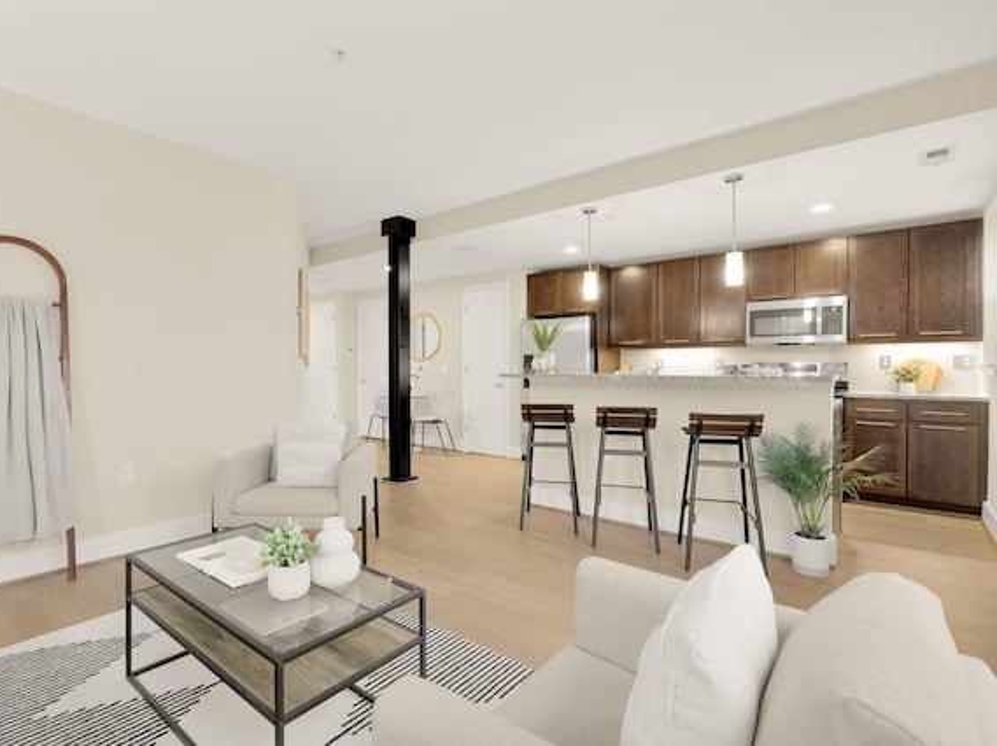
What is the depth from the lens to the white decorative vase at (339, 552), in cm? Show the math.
Opposite edges: (335, 516), (335, 589)
Physical span across the line of sight ~ 24.1 cm
Span in pixels = 589 - 516 = 73 px
Focal length ~ 540 px
Distance from the camera = focal length * physical span / span in pixels = 540 * 24.1 / 73 = 178.3 cm
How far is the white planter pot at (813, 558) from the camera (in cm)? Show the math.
Opposite edges: (813, 537), (813, 577)
Physical span across the line of sight ~ 21.6 cm
Span in pixels = 577 - 537 = 40 px
Distance from the camera = focal length * physical span / span in pixels = 540 * 21.6 / 40 = 291.6 cm
